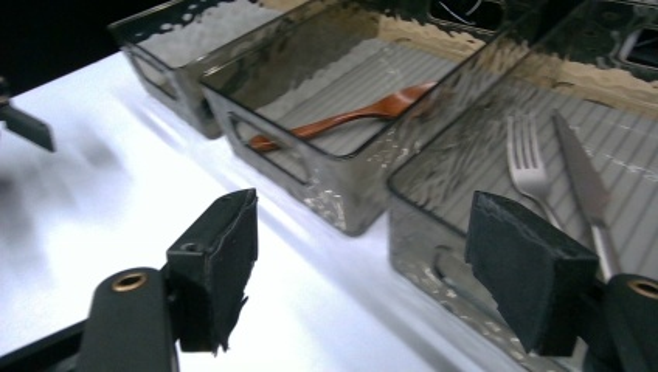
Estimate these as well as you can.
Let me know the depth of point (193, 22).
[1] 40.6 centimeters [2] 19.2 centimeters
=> [1]
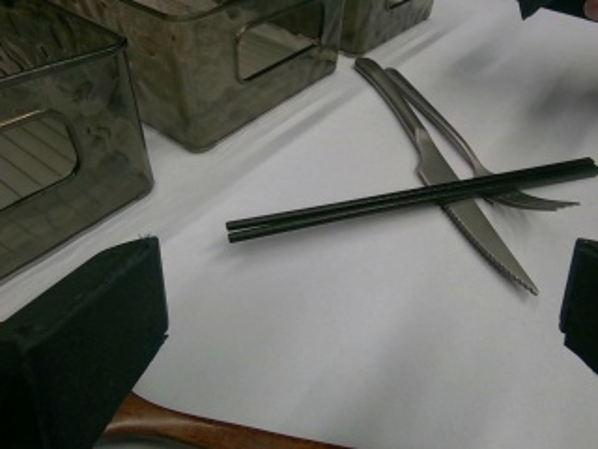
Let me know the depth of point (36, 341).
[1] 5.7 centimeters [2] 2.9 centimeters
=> [1]
